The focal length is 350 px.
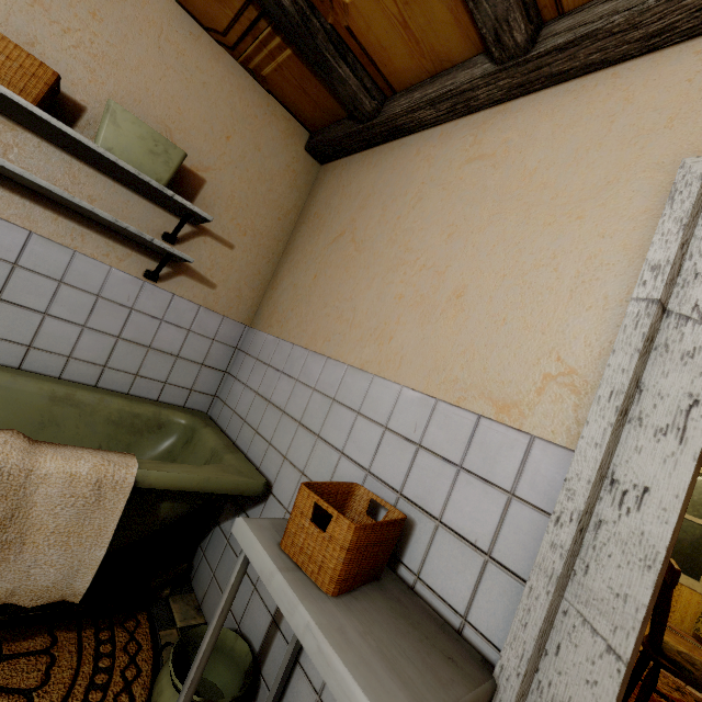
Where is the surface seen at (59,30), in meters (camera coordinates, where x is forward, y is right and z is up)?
(1.67, -1.38, 1.52)

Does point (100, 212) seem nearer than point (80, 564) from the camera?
No

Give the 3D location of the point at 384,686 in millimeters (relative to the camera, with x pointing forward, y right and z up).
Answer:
(695, 66, -664)

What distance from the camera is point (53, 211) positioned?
1.79 metres

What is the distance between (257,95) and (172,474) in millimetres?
2319

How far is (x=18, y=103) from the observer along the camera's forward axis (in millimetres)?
1408

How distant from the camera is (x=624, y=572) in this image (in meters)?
0.80

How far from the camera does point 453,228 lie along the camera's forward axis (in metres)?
1.52

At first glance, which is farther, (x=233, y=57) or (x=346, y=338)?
(x=233, y=57)

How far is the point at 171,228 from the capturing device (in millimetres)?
2129

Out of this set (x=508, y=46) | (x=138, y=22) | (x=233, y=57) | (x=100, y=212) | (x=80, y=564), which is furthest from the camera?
(x=233, y=57)

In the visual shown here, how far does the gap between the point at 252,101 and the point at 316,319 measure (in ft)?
4.98

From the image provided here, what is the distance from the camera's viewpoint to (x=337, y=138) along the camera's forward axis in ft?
7.48

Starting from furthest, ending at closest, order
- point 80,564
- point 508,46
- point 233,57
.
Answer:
point 233,57 → point 508,46 → point 80,564

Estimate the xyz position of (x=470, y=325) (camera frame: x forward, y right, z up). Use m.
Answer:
(1.30, 0.44, 0.10)

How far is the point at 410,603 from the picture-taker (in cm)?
102

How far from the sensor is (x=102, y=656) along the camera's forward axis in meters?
1.41

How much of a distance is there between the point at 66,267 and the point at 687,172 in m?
2.58

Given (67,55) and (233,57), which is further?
(233,57)

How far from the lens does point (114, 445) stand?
2037mm

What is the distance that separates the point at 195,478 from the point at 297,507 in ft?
2.23

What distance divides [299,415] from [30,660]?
1328 millimetres

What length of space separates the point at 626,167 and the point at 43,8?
2553 mm
